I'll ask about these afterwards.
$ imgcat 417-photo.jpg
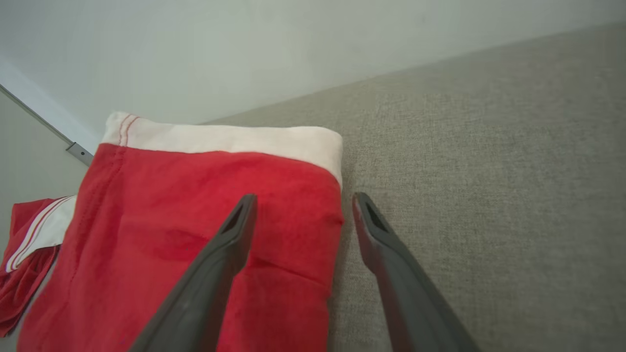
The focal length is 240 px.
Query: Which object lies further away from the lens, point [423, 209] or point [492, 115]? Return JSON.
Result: {"value": "point [492, 115]"}
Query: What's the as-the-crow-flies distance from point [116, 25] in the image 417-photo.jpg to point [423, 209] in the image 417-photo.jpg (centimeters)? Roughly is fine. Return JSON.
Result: {"value_cm": 65}
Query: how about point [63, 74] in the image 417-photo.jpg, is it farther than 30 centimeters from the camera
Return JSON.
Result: {"value": true}
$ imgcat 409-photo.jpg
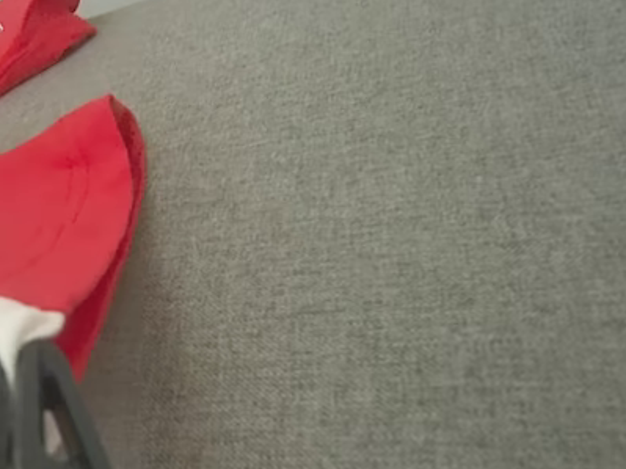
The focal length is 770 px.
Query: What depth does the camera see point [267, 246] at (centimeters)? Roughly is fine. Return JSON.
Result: {"value_cm": 17}
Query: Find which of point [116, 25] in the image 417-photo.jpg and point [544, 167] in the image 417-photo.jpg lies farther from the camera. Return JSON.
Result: {"value": "point [116, 25] in the image 417-photo.jpg"}
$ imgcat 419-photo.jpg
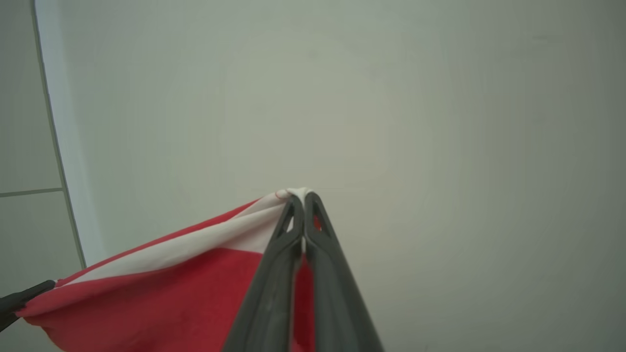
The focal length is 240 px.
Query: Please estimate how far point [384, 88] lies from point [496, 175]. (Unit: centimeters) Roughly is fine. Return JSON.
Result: {"value_cm": 25}
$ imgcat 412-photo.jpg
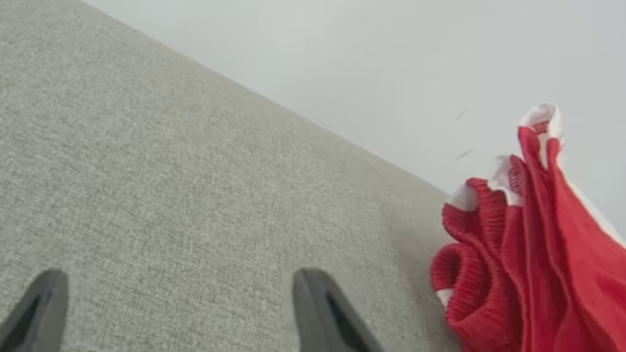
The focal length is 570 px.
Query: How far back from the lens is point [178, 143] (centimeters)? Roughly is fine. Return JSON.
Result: {"value_cm": 27}
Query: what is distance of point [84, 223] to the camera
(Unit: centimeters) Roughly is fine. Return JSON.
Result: {"value_cm": 19}
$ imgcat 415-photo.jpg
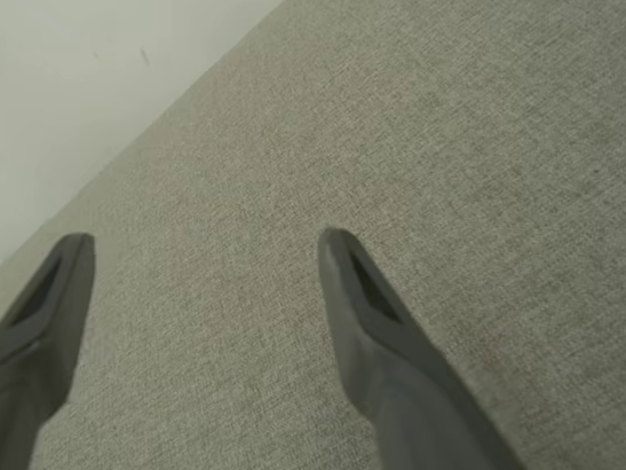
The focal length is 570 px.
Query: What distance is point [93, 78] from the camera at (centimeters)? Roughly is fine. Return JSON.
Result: {"value_cm": 52}
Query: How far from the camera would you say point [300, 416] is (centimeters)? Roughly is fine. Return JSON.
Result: {"value_cm": 18}
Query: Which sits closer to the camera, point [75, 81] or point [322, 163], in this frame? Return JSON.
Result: {"value": "point [322, 163]"}
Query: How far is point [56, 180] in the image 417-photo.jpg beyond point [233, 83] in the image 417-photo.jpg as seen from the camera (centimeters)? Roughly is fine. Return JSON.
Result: {"value_cm": 31}
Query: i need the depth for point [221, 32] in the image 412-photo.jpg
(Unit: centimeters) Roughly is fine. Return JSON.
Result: {"value_cm": 57}
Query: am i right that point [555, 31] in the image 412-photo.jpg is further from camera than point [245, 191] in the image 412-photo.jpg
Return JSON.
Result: {"value": true}
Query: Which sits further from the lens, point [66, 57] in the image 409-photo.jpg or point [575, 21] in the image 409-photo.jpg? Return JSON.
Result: {"value": "point [66, 57] in the image 409-photo.jpg"}
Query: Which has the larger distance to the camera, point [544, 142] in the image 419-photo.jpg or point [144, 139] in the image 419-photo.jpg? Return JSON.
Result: {"value": "point [144, 139] in the image 419-photo.jpg"}
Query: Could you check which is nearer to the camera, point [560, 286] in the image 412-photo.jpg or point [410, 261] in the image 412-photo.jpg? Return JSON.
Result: {"value": "point [560, 286] in the image 412-photo.jpg"}
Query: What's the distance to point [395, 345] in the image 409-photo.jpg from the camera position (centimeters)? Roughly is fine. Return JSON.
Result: {"value_cm": 15}
